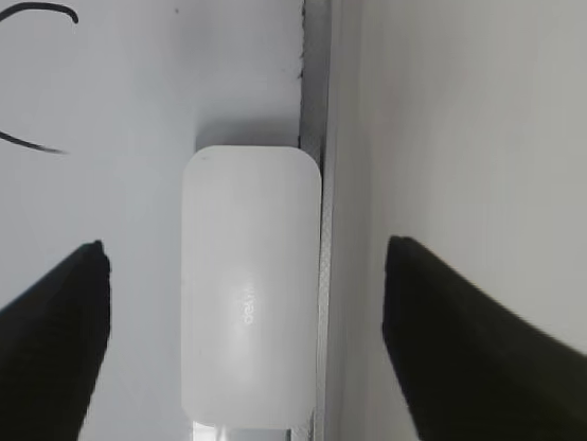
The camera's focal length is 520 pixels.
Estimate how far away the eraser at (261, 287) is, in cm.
24.5
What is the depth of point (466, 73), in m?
0.254
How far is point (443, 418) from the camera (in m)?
0.091
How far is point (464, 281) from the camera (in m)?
0.097
